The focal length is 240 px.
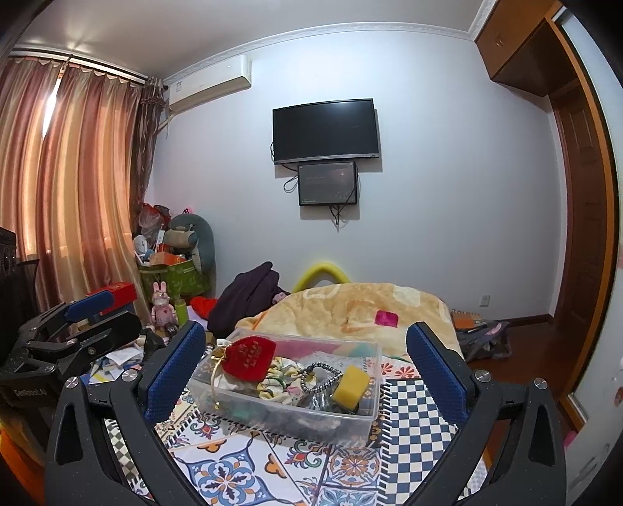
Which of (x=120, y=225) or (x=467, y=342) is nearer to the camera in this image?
(x=467, y=342)

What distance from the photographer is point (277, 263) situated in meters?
1.822

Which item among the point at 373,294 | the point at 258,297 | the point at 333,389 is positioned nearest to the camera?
the point at 333,389

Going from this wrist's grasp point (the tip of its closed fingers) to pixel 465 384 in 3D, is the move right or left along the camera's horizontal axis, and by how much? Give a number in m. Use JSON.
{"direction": "right", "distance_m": 0.054}

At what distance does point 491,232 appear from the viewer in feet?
4.476

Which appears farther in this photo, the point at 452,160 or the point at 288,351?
the point at 452,160

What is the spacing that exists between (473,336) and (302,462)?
4.713 feet

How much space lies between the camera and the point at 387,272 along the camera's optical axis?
1.630 metres

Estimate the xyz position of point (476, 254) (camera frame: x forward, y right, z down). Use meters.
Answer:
(1.429, 1.255, -0.028)

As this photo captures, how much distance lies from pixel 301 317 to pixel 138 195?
6.314ft

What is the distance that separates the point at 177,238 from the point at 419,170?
1.895 m

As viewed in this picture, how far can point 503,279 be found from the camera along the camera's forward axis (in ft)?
4.577

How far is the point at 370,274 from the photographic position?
166.4 centimetres

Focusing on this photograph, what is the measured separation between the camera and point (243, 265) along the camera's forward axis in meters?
1.896

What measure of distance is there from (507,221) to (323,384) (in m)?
1.861

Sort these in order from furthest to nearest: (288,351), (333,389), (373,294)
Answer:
(373,294), (288,351), (333,389)

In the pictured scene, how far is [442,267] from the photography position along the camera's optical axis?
59.88 inches

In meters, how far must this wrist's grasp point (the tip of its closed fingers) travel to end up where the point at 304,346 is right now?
0.283

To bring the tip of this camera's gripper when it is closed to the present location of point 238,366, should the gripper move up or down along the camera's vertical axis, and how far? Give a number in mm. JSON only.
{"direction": "down", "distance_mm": 109}

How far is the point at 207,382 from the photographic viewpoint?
303 mm

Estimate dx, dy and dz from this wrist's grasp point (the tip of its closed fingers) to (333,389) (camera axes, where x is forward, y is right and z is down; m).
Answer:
(0.152, 0.037, 0.135)

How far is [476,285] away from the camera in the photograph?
147.0 cm

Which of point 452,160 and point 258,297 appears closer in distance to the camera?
point 258,297

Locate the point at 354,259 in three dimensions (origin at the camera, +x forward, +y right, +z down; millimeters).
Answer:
(1671, 352, 6)

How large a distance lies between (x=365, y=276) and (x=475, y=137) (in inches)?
53.62

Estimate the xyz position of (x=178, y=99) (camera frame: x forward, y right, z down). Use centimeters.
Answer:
(161.9, -114.1, -144.5)

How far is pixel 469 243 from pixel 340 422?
1.693 metres
